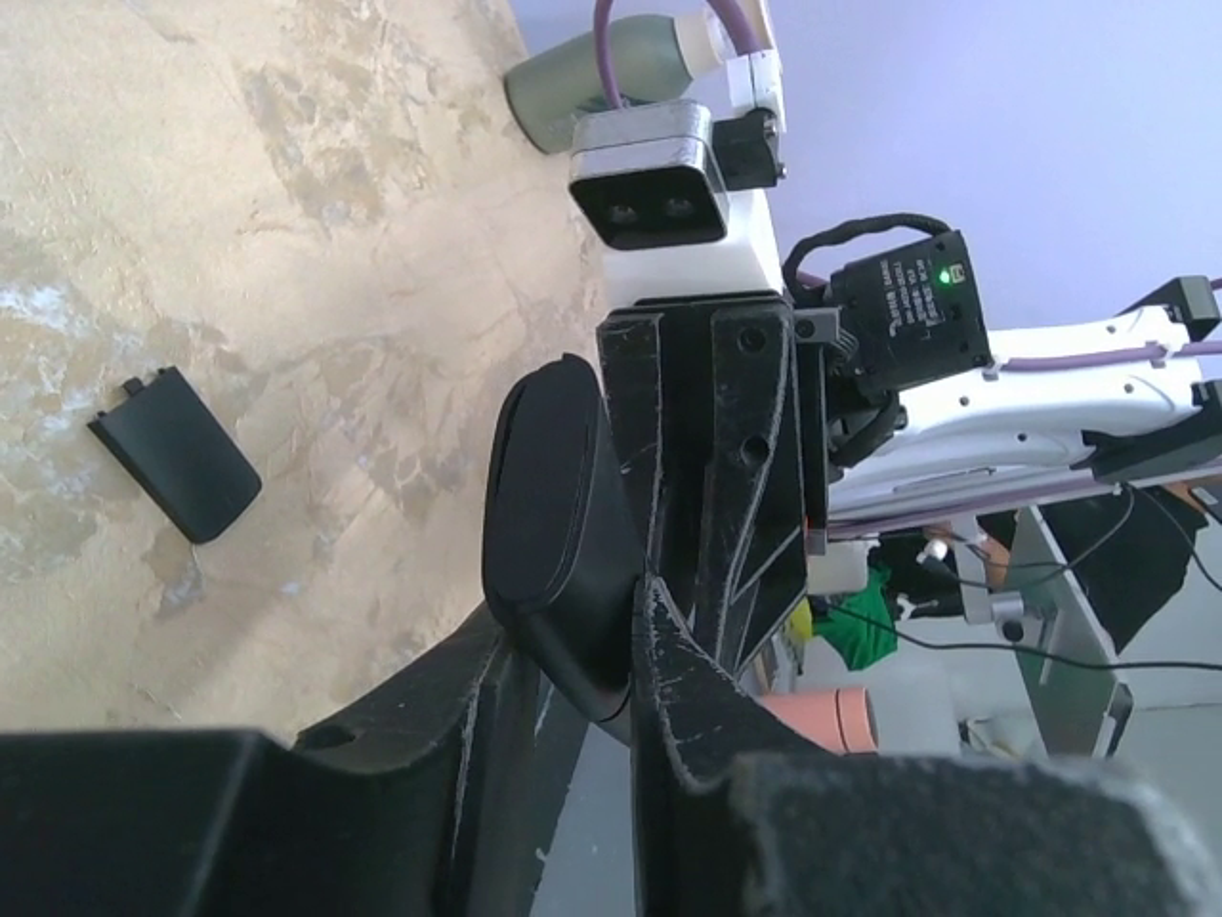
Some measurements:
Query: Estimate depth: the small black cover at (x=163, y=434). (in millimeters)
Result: around 257 mm
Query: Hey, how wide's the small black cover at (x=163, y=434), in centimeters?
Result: around 3.6 cm
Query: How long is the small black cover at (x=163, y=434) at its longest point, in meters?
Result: around 0.059 m
